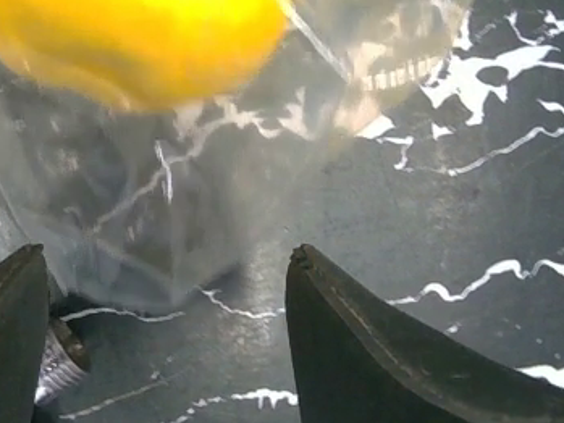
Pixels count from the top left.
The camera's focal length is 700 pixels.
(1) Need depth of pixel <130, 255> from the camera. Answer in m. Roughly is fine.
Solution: Close to 0.20 meters.
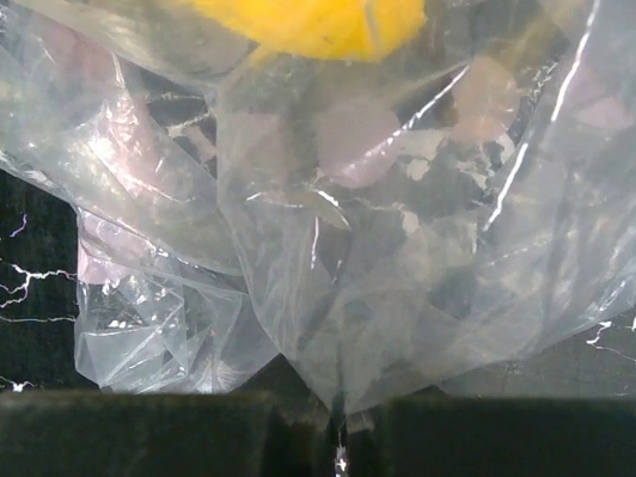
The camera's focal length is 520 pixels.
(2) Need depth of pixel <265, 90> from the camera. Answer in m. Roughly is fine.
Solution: Close to 0.16 meters.
